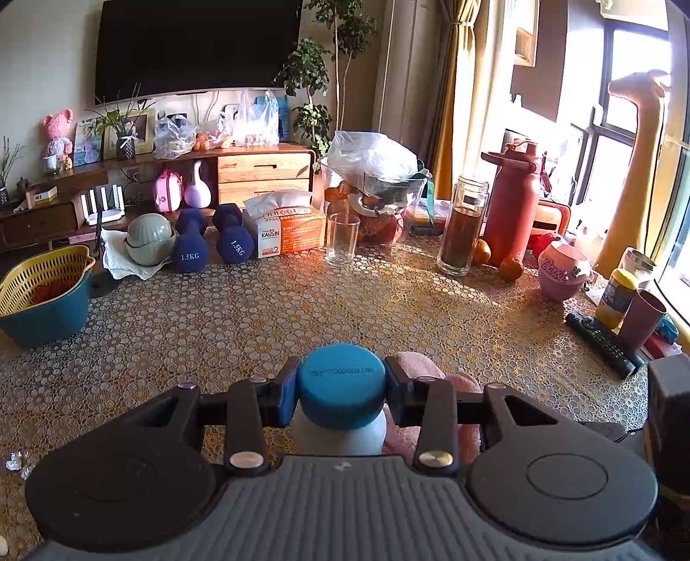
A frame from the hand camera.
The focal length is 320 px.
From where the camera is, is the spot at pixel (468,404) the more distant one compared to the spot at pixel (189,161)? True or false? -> False.
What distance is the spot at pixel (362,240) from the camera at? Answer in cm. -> 63 centimeters.
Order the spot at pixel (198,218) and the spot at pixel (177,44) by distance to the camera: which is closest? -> The spot at pixel (198,218).
